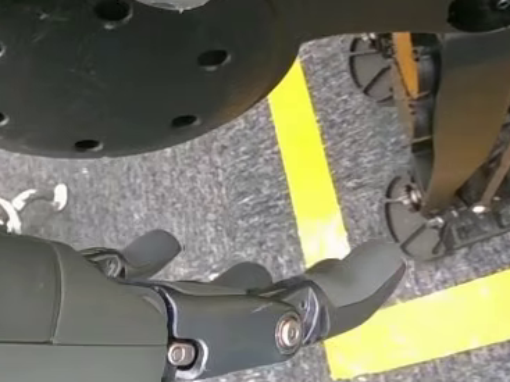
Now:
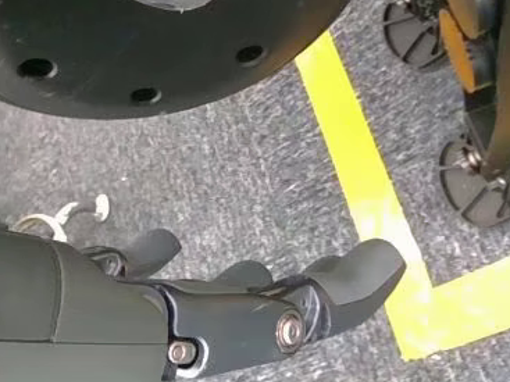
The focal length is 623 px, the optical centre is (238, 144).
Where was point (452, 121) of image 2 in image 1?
[402, 156]
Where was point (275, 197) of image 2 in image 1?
[229, 208]
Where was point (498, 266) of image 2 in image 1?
[428, 299]
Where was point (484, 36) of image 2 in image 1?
[424, 96]
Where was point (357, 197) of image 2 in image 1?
[306, 218]
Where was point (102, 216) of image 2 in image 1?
[59, 205]
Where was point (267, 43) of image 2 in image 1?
[202, 116]
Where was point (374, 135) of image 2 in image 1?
[329, 160]
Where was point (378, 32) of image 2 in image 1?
[344, 61]
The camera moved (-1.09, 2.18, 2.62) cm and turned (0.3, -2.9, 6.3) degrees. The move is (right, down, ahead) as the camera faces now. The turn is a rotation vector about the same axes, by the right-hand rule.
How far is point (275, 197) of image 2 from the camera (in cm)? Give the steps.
Same point in image 1: (229, 208)
Lens distortion: small
Without the rotation = (229, 208) rotated by (-0.3, 2.9, -6.3) degrees = (268, 210)
Parallax in y = 210 - 197 = 13 px
Pixels from centre = 210 - 144 = 66 px
Depth = (focal length · move down - pixels from centre · move ahead) / parallax = (623 · 2.18 - 66 · 2.62) / 13 = (1358.14 - 172.92) / 13 = 1185.22 / 13 = 91.2 cm
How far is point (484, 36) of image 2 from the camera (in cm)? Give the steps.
Same point in image 1: (424, 96)
Lens distortion: small
Without the rotation = (424, 96) rotated by (-0.3, 2.9, -6.3) degrees = (452, 76)
Parallax in y = 76 - 36 = 40 px
Pixels from centre = 76 - 144 = -68 px
Depth = (focal length · move down - pixels from centre · move ahead) / parallax = (623 · 2.18 - (-68) · 2.62) / 40 = (1358.14 - (-178.16)) / 40 = 1536.3 / 40 = 38.4 cm
